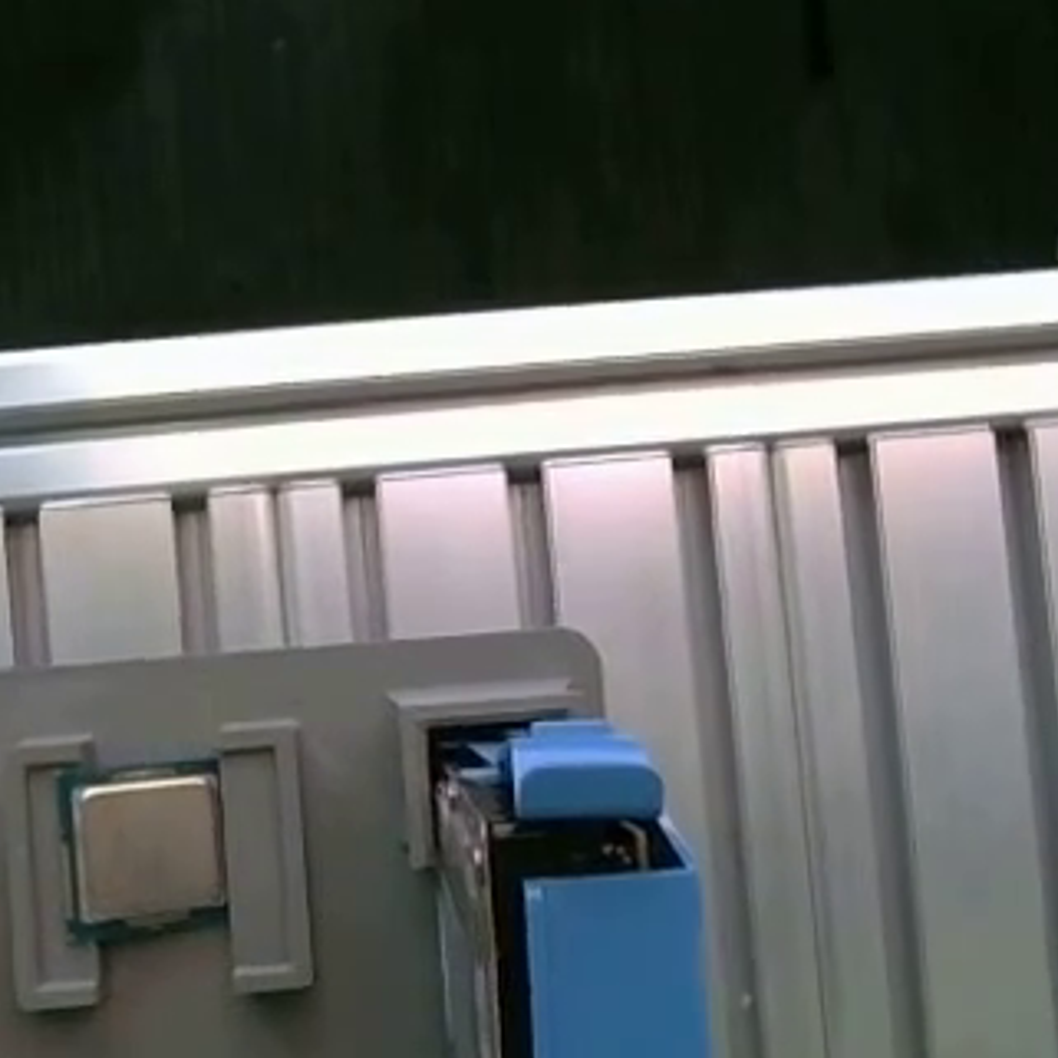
The processor chip: which way does the disk have to move to get there, right or left? Answer: Left
Check this for me: is the processor chip narrower than 60mm? Answer: Yes
The disk is fixed. To meet it, should the processor chip go farther from the camera or closer to the camera? Reply with one of those two words. Answer: Closer
